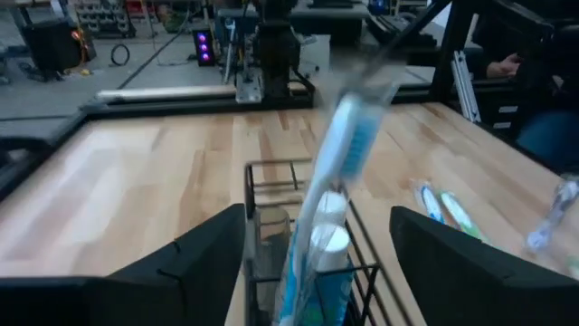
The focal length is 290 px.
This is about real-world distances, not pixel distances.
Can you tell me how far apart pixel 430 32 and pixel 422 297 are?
0.702 meters

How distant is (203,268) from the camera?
0.225 feet

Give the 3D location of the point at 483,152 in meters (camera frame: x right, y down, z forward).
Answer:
(0.317, -0.021, 0.482)

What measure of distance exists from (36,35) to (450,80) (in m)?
3.570

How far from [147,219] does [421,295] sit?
335mm

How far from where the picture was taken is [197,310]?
0.067 meters

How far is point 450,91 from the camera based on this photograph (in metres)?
0.636

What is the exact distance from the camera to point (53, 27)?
2.753m

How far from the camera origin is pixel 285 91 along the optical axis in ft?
1.933

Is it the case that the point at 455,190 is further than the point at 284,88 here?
No

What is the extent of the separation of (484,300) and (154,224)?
34.5 centimetres

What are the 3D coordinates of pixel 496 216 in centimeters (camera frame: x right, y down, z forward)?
(24.9, 6.3, 35.4)

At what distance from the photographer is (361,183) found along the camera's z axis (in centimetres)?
41.0

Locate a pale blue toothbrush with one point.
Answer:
(336, 172)

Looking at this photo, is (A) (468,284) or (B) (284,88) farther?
(B) (284,88)

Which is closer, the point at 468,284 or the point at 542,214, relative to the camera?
the point at 468,284

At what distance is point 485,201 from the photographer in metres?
0.379

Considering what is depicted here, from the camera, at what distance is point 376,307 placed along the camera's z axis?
25.9 cm
